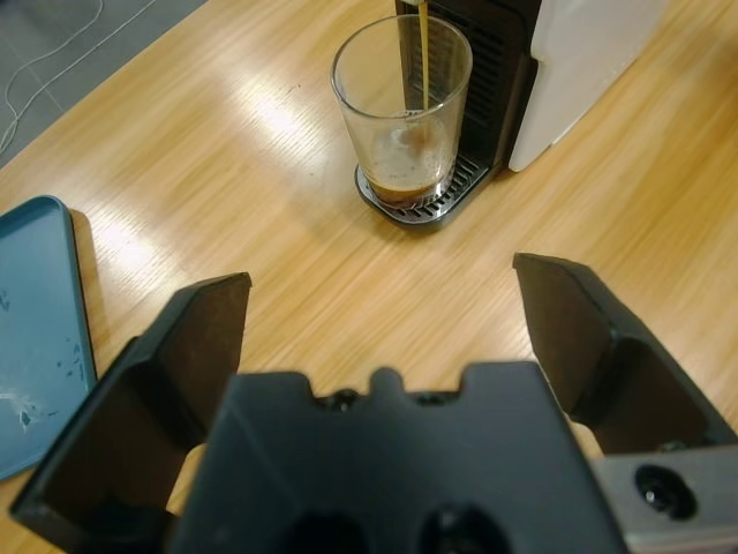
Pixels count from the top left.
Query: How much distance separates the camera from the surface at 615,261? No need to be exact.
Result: Approx. 234 mm
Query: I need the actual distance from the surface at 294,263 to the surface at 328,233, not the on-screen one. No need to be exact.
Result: Approx. 35 mm
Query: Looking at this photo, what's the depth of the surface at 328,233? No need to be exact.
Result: Approx. 271 mm
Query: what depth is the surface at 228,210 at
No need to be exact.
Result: Approx. 291 mm
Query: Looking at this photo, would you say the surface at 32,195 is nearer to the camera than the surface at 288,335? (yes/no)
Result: No
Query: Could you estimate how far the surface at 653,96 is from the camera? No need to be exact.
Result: Approx. 270 mm
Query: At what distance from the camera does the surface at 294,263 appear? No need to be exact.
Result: Approx. 267 mm
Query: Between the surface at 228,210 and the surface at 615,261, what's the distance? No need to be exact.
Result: Approx. 299 mm
